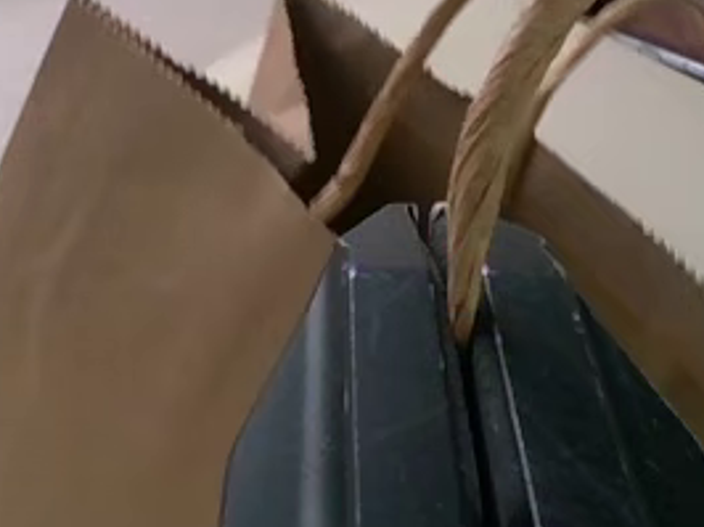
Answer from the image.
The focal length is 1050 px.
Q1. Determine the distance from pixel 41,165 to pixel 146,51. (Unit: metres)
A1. It's about 0.031 metres.

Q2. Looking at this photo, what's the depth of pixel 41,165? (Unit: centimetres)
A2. Maybe 16.8 centimetres.

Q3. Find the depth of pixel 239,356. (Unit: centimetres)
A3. Maybe 13.7 centimetres.

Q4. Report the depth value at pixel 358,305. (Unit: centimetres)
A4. Roughly 7.5 centimetres from the viewpoint.

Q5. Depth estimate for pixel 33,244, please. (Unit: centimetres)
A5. Depth: 17.1 centimetres.

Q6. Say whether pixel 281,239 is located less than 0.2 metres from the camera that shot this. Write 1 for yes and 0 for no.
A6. 1

